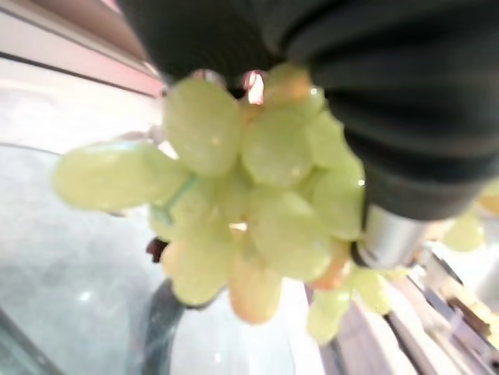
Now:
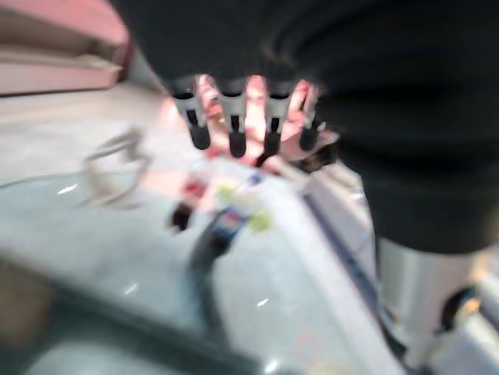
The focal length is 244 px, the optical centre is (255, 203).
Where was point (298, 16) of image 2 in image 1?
on the gripper
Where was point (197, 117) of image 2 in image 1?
moved
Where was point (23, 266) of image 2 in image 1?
out of view
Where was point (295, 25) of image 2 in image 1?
on the gripper
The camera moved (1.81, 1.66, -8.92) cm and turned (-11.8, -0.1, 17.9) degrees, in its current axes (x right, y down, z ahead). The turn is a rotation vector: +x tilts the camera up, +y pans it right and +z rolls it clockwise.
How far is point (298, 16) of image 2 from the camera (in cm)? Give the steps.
Match in image 1: it moves with the camera, so can't triangulate
Depth by eye ≈ 6.4 cm
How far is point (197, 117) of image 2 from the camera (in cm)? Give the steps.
Match in image 1: it moved, so can't triangulate
Depth by eye ≈ 17.7 cm
